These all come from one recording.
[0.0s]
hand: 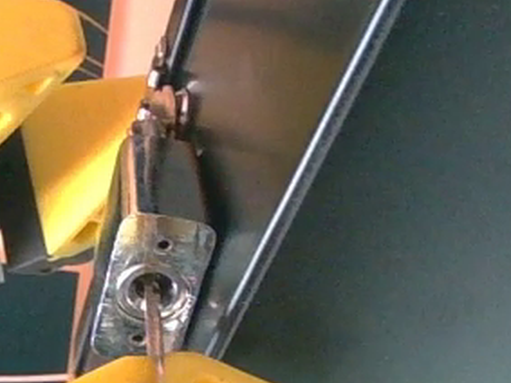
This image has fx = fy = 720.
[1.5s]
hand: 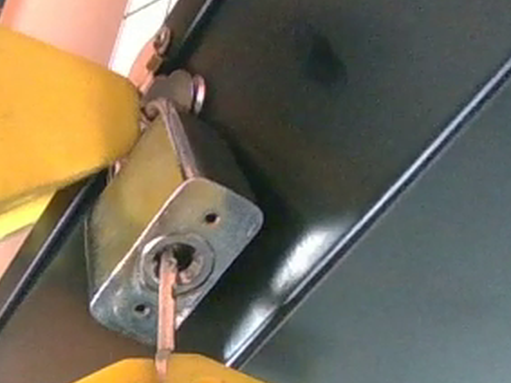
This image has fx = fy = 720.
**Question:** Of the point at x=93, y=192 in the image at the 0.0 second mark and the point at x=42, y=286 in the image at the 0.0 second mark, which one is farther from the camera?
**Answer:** The point at x=42, y=286 in the image at the 0.0 second mark

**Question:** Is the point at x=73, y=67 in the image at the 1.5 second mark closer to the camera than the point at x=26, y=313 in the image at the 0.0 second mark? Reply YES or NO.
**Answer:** YES

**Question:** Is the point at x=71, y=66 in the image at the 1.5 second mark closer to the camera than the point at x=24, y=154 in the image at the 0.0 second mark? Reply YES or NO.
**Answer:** YES

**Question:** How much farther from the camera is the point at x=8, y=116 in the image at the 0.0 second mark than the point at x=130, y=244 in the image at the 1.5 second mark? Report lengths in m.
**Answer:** 0.026 m

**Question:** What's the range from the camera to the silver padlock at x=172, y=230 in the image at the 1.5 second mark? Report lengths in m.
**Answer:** 0.118 m

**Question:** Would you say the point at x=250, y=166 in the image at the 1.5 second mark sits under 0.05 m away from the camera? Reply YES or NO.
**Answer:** NO

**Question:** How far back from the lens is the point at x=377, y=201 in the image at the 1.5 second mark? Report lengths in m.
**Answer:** 0.110 m

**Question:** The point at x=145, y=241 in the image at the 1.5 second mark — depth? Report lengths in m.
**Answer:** 0.118 m

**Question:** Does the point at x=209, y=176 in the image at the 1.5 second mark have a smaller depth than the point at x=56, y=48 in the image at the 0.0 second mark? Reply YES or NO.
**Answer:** YES

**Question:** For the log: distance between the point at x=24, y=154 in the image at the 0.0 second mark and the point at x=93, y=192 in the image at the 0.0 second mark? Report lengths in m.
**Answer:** 0.029 m

